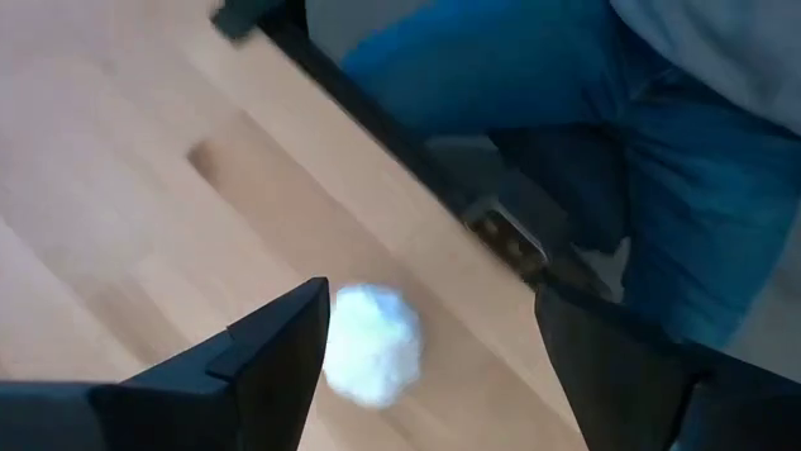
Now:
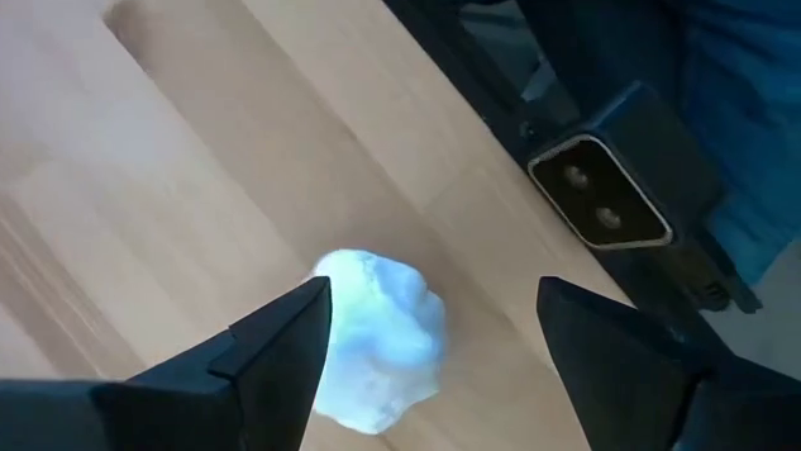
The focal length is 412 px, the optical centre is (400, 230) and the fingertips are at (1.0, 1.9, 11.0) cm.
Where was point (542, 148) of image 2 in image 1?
[470, 211]
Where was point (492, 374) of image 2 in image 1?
[461, 365]
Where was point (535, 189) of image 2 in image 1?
[474, 237]
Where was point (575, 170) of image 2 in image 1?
[490, 223]
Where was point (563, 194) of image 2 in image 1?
[488, 238]
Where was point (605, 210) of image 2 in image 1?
[514, 245]
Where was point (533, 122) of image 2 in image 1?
[467, 192]
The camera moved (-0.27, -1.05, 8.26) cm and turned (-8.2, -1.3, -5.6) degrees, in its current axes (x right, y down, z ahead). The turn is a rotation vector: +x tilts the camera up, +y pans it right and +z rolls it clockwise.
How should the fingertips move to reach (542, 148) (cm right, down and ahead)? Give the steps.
Match in image 1: (470, 211)
Lens distortion: small
Corrected for the turn = (470, 211) rotated by (8.2, 1.3, 5.6) degrees = (485, 159)
Shift in x = 485 - 542 = -57 px
Pixels from centre = 485 - 400 = 85 px
Depth = (focal length * move right - pixels from centre * move ahead) / shift = (412 * (-0.27) - 85 * 8.26) / (-57) = (-111.24 - 702.1) / (-57) = -813.34 / (-57) = 14.3 cm
Right of the camera = (x - centre x) * depth / focal length = (542 - 400) * 14.3 / 412 = 4.9 cm
Down from the camera = (y - centre y) * depth / focal length = (148 - 230) * 14.3 / 412 = -2.8 cm
Offset = (right, down, depth) - fingertips = (4.9, -2.8, 14.3) - (1.0, 1.9, 11.0) = (3.9, -4.7, 3.3) cm
Between the fingers? no
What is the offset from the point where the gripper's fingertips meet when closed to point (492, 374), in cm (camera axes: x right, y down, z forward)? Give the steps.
Match in image 1: (461, 365)
Lens distortion: small
Corrected for the turn = (461, 365) rotated by (8.2, 1.3, 5.6) degrees = (458, 308)
Shift in y = 308 - 374 = -66 px
Pixels from centre = 308 - 230 = 78 px
Depth = (focal length * move down - pixels from centre * move ahead) / shift = (412 * (-1.05) - 78 * 8.26) / (-66) = (-432.6 - 644.28) / (-66) = -1076.88 / (-66) = 16.3 cm
Right of the camera = (x - centre x) * depth / focal length = (492 - 400) * 16.3 / 412 = 3.6 cm
Down from the camera = (y - centre y) * depth / focal length = (374 - 230) * 16.3 / 412 = 5.7 cm
Offset = (right, down, depth) - fingertips = (3.6, 5.7, 16.3) - (1.0, 1.9, 11.0) = (2.6, 3.8, 5.3) cm
Between the fingers? no
